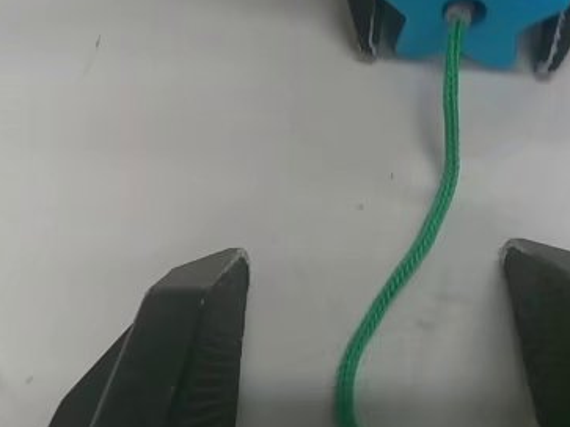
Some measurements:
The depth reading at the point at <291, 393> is 93 millimeters.
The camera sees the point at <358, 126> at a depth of 112 millimeters.
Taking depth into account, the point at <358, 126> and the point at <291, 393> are 48 millimeters apart.
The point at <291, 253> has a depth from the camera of 103 millimeters.
